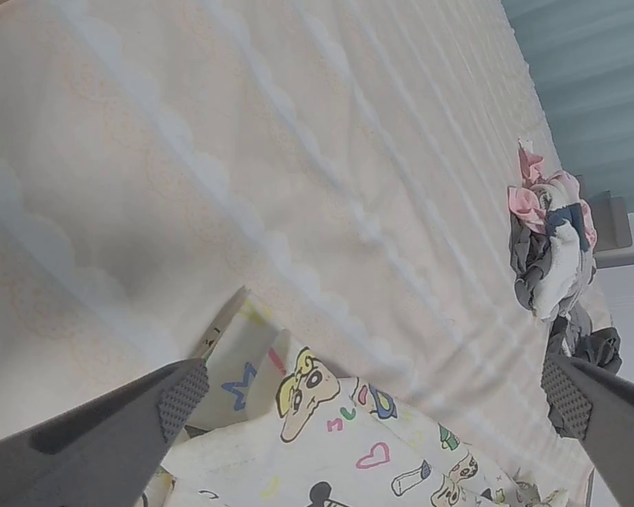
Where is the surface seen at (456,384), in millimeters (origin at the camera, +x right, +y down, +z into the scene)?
(137, 138, 344)

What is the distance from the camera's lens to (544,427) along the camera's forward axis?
618 mm

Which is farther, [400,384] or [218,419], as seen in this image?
[400,384]

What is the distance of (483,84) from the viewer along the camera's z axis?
0.53 m

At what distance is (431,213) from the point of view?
34.1 cm

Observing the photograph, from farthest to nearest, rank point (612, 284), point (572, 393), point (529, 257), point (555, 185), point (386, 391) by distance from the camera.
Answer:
point (612, 284), point (555, 185), point (529, 257), point (386, 391), point (572, 393)

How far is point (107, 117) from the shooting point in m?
0.14

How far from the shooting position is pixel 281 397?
0.14 meters

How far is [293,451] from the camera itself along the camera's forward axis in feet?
0.50

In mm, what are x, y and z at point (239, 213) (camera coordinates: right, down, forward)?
(-42, -21, 192)

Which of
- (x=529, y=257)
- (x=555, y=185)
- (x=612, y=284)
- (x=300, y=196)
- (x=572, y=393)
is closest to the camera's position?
(x=572, y=393)

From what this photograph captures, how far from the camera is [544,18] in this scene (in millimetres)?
961

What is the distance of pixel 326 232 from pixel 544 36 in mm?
1416

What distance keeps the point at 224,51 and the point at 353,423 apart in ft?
0.72

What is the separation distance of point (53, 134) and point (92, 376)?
0.321 ft

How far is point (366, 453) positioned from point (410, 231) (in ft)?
0.61

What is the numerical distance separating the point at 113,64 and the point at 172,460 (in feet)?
0.57

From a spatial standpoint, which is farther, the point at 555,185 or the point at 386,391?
the point at 555,185

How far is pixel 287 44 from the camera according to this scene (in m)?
0.22

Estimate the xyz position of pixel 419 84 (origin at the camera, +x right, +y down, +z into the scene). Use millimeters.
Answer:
(112, -186, 356)

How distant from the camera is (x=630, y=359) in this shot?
50.77 inches

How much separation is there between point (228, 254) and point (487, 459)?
37.2 centimetres

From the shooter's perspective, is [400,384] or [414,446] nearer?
[414,446]
